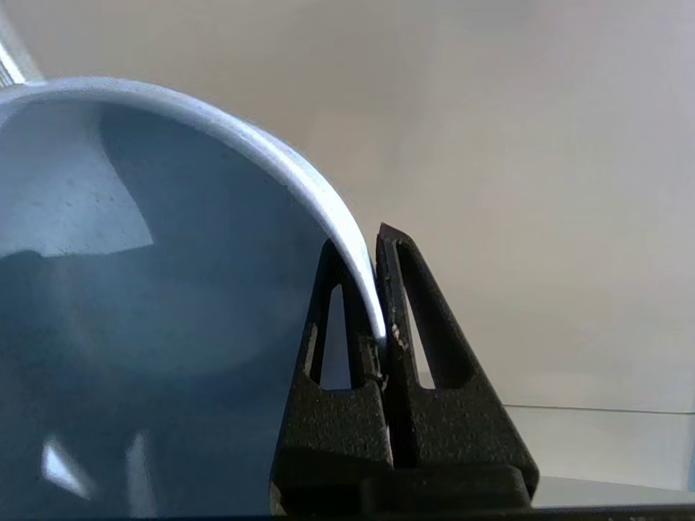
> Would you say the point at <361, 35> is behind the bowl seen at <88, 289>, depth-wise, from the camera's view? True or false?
true
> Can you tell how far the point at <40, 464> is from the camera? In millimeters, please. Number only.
146
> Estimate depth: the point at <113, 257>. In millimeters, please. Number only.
154
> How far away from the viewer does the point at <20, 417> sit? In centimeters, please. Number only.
14.7
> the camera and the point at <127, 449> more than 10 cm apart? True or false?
true
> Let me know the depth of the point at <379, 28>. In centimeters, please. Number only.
17.9
